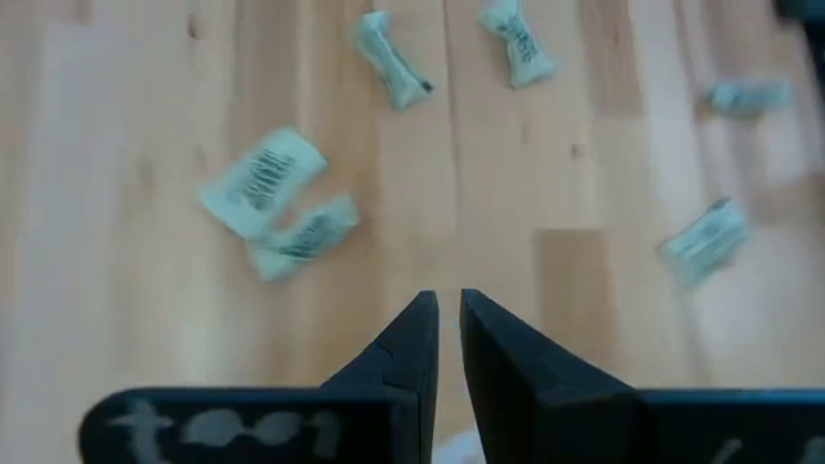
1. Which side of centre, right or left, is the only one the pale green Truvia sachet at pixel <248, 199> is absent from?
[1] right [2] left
1
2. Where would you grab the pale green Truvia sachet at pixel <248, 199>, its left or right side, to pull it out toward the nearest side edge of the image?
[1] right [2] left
2
